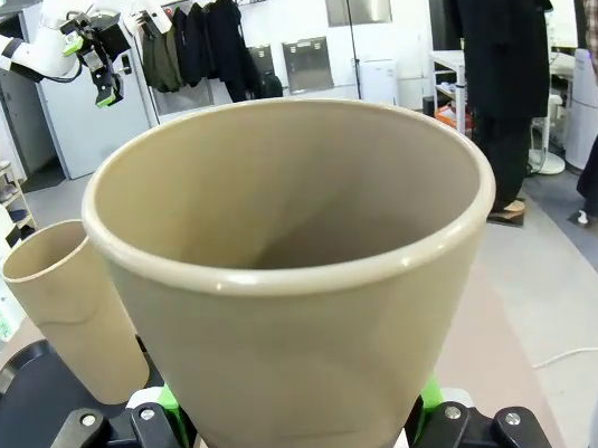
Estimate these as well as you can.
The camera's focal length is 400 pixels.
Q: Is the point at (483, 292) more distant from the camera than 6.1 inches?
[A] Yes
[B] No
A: [A]
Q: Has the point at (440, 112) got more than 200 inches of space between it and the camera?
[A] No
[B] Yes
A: [A]
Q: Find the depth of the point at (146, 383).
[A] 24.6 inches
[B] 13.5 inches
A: [B]
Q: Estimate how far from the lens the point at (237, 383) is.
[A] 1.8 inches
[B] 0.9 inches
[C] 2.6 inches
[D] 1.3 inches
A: [C]
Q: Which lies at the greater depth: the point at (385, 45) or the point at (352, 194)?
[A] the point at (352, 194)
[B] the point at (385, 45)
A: [B]
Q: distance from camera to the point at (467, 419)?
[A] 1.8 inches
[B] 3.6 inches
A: [B]
